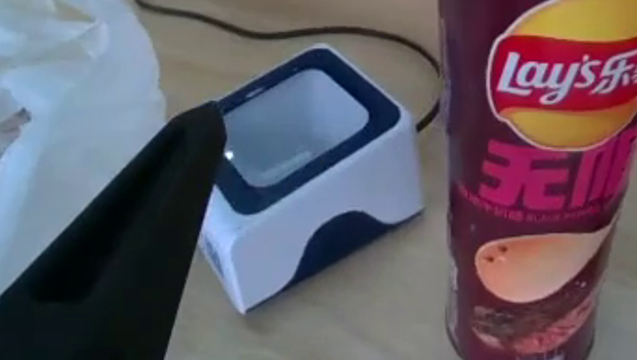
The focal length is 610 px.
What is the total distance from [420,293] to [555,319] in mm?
87

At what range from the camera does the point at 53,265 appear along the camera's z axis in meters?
0.09

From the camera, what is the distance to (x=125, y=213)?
9.8cm

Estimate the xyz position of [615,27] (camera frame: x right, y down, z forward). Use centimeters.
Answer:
(7.2, -3.7, 13.6)

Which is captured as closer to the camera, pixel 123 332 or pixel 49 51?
pixel 123 332

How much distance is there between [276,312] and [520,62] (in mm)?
199

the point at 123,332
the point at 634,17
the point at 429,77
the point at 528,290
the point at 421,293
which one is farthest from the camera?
the point at 429,77

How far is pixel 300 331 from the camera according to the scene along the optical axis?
0.30 m

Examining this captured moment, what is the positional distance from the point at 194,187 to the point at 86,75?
9.85 inches

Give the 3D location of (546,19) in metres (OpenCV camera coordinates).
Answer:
(0.055, -0.039, 0.138)

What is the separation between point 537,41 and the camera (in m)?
0.14

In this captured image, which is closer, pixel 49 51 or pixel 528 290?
pixel 528 290

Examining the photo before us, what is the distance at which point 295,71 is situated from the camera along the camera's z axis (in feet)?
1.11

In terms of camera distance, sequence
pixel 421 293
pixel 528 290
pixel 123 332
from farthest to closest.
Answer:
pixel 421 293
pixel 528 290
pixel 123 332

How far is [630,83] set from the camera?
0.490ft

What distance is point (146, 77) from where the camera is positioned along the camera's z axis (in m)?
0.36

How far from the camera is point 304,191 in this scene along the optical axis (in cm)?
28.6

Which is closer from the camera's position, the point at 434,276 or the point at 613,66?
the point at 613,66

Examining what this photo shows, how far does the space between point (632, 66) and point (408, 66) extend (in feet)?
0.97

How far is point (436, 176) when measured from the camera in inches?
14.02

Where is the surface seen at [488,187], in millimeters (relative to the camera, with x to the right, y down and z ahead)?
(53, 2, 184)

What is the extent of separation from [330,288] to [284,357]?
0.04 metres

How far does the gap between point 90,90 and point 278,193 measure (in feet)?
0.39
